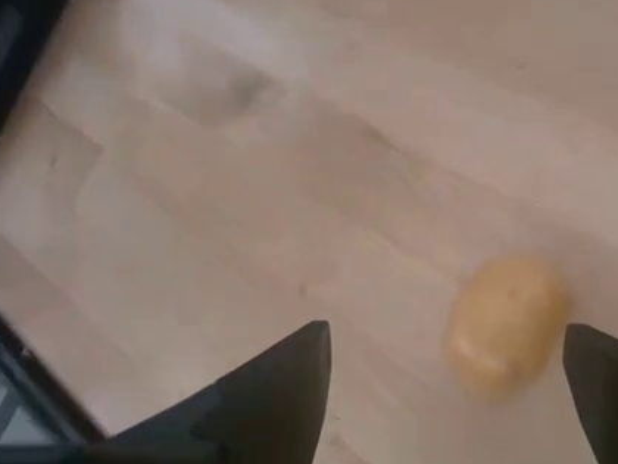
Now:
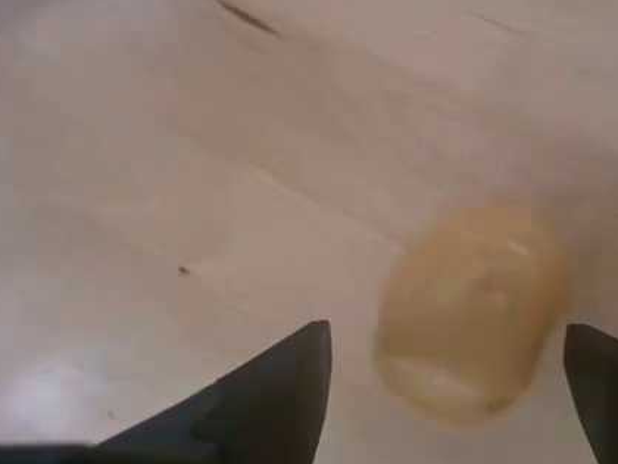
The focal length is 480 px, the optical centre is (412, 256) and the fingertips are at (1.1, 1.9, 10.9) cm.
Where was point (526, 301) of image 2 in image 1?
[536, 318]
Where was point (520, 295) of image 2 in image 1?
[532, 314]
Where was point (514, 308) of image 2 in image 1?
[528, 321]
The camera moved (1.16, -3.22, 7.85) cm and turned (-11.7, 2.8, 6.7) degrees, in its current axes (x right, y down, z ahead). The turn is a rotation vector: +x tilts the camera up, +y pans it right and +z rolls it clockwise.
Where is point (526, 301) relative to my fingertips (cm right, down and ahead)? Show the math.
In image 1: (536, 318)
Lens distortion: small
Corrected for the turn = (536, 318) rotated by (11.7, -2.8, -6.7) degrees = (512, 206)
Parallax in y = 206 - 301 = -95 px
Pixels from centre = 206 - 256 = -50 px
Depth = (focal length × move down - pixels from centre × move ahead) / parallax = (480 × (-3.22) - (-50) × 7.85) / (-95) = (-1545.6 - (-392.5)) / (-95) = -1153.1 / (-95) = 12.1 cm
Right of the camera = (x - centre x) × depth / focal length = (526 - 412) × 12.1 / 480 = 2.9 cm
Down from the camera = (y - centre y) × depth / focal length = (301 - 256) × 12.1 / 480 = 1.1 cm
Offset = (right, down, depth) - fingertips = (2.9, 1.1, 12.1) - (1.1, 1.9, 10.9) = (1.8, -0.8, 1.2) cm
Is that point where the fingertips would close? maybe
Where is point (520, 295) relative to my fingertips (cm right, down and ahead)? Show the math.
In image 1: (532, 314)
Lens distortion: small
Corrected for the turn = (532, 314) rotated by (11.7, -2.8, -6.7) degrees = (507, 203)
Parallax in y = 203 - 295 = -92 px
Pixels from centre = 203 - 256 = -53 px
Depth = (focal length × move down - pixels from centre × move ahead) / parallax = (480 × (-3.22) - (-53) × 7.85) / (-92) = (-1545.6 - (-416.05)) / (-92) = -1129.55 / (-92) = 12.3 cm
Right of the camera = (x - centre x) × depth / focal length = (520 - 412) × 12.3 / 480 = 2.8 cm
Down from the camera = (y - centre y) × depth / focal length = (295 - 256) × 12.3 / 480 = 1.0 cm
Offset = (right, down, depth) - fingertips = (2.8, 1.0, 12.3) - (1.1, 1.9, 10.9) = (1.7, -0.9, 1.4) cm
Is that point where the fingertips would close? no
